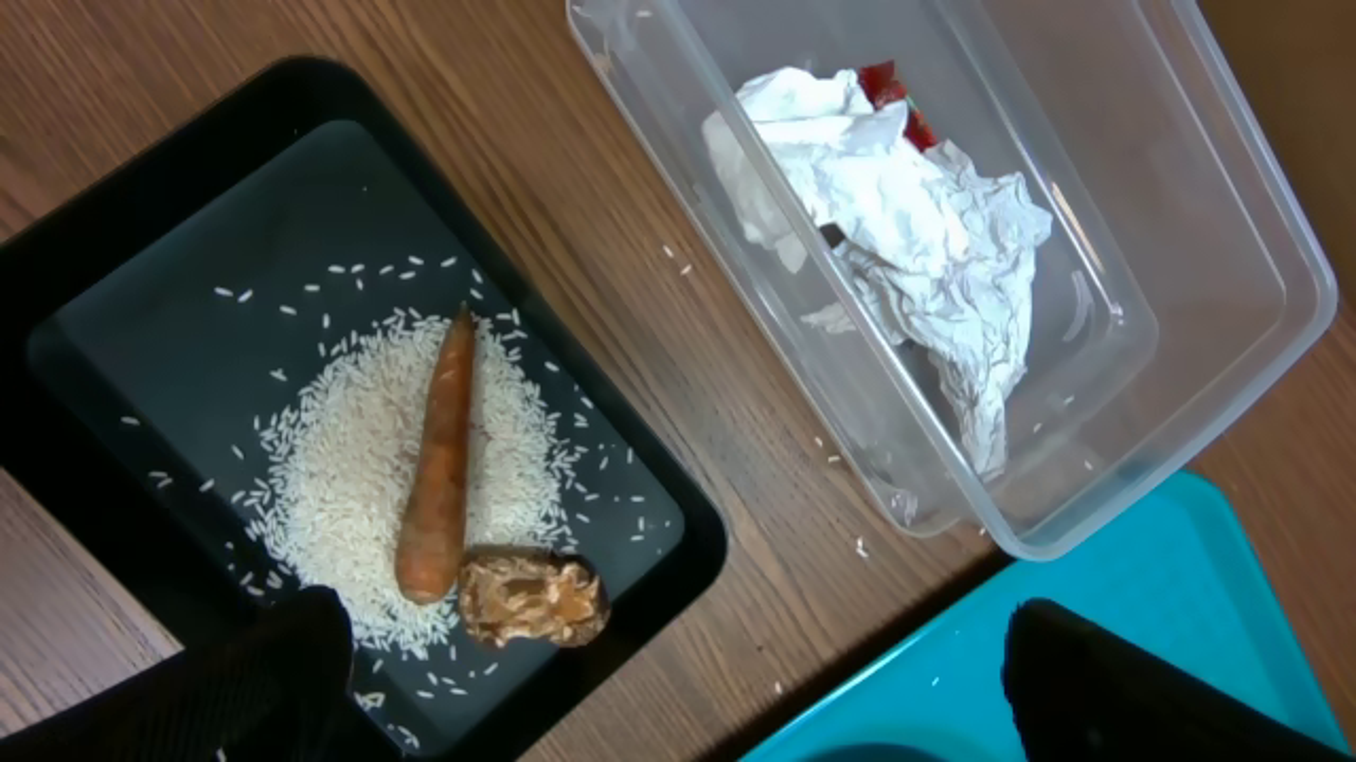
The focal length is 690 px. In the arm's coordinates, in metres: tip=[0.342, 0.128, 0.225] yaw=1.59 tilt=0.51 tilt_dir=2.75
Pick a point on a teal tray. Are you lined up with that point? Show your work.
Teal tray: pixel (1166, 581)
Spot straight below the gripper: (567, 460)
Offset right in the picture: about 0.338 m
Offset up in the picture: about -0.072 m
Picture right, in the arm's axes = (cos(yaw), sin(yaw)) = (cos(1.59), sin(1.59)) = (-0.019, 1.000)
Picture up, in the arm's axes = (-sin(yaw), cos(yaw)) = (-1.000, -0.019)
Move = offset right * picture right + offset up * picture up = 0.338 * (-0.019, 1.000) + (-0.072) * (-1.000, -0.019) = (0.066, 0.339) m
New position = tip + move = (0.342, 0.128) + (0.066, 0.339) = (0.408, 0.467) m
Length of the move = sqrt(0.066^2 + 0.339^2) = 0.345 m
Lined up (within 0.02 m)? 0.345 >= 0.02, so no
